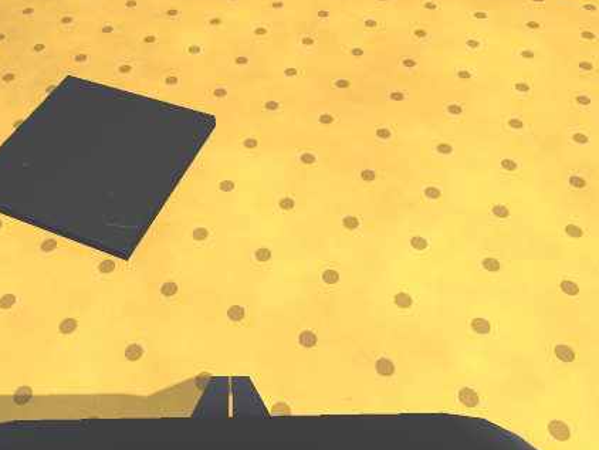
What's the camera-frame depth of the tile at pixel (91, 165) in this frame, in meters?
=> about 0.216 m
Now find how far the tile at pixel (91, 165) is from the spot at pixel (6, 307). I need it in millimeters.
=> about 73 mm
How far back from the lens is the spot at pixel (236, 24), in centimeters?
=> about 29.6 cm
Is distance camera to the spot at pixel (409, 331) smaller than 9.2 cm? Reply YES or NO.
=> NO
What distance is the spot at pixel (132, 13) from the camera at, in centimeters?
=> about 29.9 cm
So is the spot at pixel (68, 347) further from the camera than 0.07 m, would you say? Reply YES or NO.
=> YES
